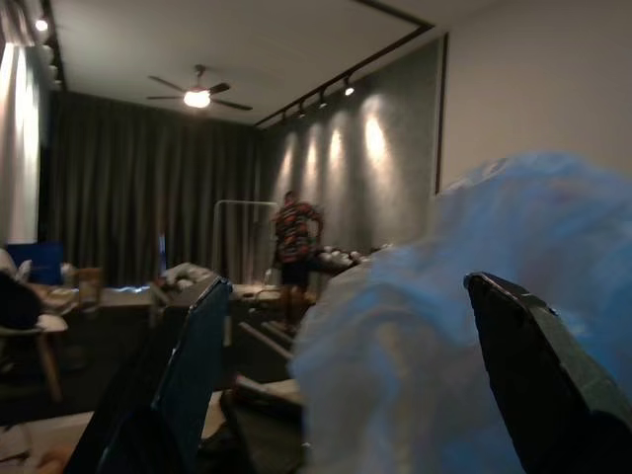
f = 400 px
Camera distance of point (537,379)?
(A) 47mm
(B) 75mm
B
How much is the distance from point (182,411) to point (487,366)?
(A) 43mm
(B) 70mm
B
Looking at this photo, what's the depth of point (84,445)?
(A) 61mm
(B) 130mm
A
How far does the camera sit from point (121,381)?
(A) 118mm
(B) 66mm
B
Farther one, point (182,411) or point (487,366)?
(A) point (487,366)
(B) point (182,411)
A
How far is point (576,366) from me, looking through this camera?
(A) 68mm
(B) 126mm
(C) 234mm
A
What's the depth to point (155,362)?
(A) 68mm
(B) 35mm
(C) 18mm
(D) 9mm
A
